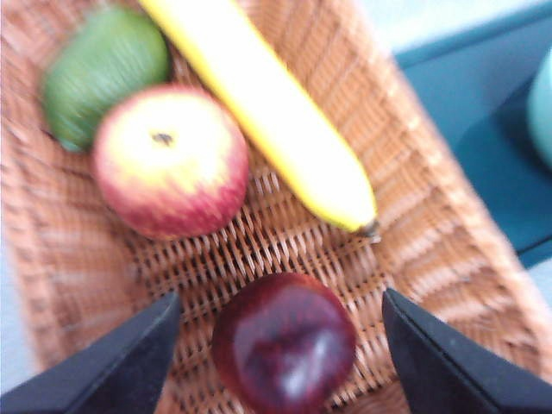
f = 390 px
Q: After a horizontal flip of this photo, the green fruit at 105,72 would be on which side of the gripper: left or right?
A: Right
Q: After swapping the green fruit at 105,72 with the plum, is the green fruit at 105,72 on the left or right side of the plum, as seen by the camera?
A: Right
